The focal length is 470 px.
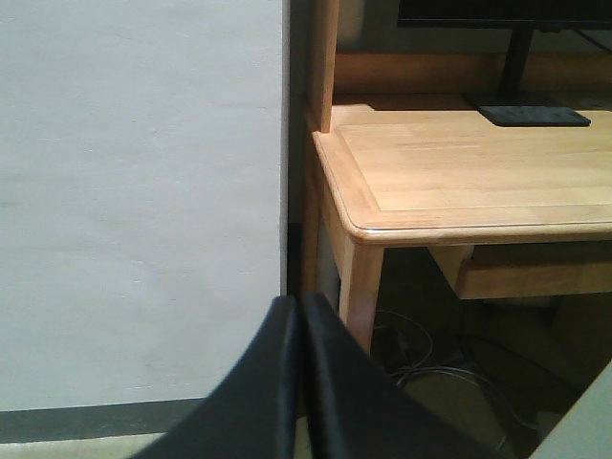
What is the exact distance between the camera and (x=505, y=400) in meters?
1.234

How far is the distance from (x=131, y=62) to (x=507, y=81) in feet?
2.281

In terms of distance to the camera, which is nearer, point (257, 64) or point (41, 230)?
point (257, 64)

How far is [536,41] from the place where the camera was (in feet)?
3.323

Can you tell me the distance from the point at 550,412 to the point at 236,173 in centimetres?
101.1

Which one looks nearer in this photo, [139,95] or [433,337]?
[139,95]

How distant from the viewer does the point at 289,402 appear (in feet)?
0.240

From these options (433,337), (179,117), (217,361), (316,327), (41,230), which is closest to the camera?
(316,327)

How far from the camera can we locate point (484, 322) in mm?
1465

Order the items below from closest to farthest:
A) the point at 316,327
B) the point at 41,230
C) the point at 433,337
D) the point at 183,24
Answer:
the point at 316,327
the point at 183,24
the point at 41,230
the point at 433,337

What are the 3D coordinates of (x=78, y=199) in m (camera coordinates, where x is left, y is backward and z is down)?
(0.356, -0.782, -0.016)

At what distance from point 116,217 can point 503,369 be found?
1.098 metres

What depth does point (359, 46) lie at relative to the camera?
37.77 inches

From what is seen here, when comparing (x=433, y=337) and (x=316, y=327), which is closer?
(x=316, y=327)

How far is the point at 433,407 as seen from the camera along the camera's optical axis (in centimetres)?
121.2

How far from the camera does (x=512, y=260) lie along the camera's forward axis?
1.916 ft

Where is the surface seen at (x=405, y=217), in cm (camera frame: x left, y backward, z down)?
(-12.7, -55.1, 1.0)

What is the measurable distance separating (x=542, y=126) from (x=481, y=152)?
0.601 ft

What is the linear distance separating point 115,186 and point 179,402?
1.710 feet

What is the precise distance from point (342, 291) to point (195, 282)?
0.368 m

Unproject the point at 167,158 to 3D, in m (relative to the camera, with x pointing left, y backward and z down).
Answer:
(0.206, -0.763, -0.082)

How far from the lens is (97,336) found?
0.920 m

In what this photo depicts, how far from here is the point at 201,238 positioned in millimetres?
843
